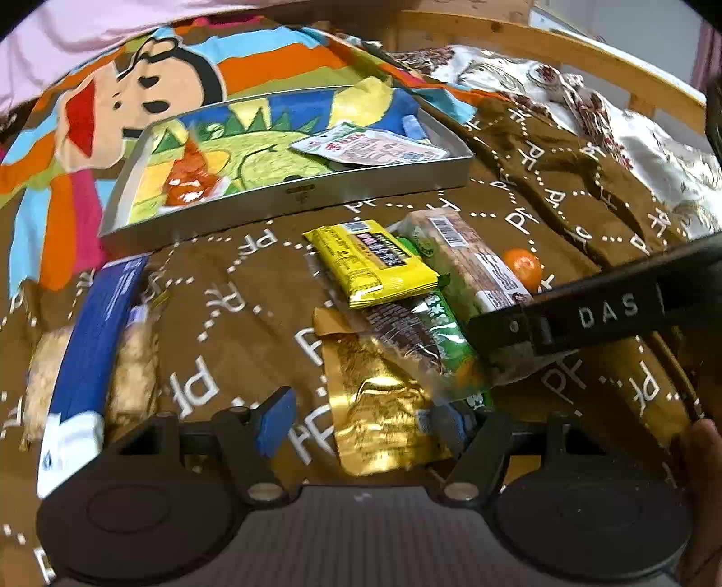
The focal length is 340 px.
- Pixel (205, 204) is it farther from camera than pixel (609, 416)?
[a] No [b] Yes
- [b]
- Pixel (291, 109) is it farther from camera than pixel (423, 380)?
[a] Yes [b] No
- [a]
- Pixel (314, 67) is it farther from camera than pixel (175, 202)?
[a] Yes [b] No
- [a]
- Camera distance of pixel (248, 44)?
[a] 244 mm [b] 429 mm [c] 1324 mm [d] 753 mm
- [b]
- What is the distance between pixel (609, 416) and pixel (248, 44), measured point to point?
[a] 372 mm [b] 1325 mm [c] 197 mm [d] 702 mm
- [d]
